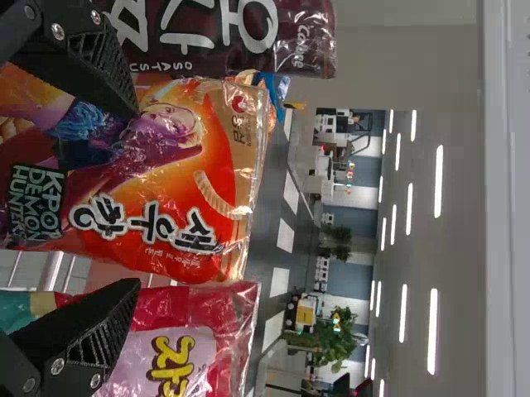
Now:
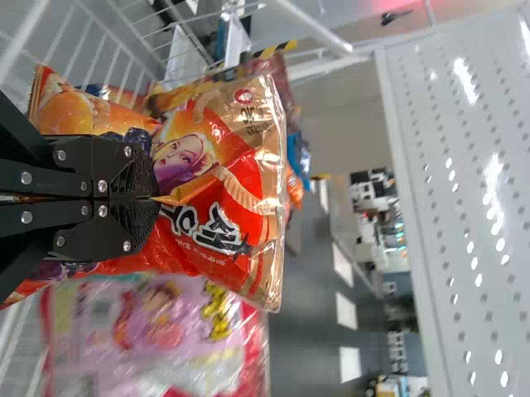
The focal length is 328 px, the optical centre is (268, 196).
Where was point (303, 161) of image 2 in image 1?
[281, 87]
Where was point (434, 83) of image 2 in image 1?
out of view
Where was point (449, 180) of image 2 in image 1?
out of view
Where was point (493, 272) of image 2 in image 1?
out of view
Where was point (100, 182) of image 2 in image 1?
moved
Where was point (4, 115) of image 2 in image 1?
moved
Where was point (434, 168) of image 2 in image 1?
out of view
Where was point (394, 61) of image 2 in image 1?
out of view
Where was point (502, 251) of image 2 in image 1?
out of view
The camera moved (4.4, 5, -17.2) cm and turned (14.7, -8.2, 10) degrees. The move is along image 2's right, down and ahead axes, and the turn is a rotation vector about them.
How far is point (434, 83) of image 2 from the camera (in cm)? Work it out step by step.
Same point in image 1: out of view, so can't triangulate
Depth by eye ≈ 41.0 cm
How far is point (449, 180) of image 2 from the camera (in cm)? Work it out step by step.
Same point in image 1: out of view, so can't triangulate
Depth by eye ≈ 35.0 cm
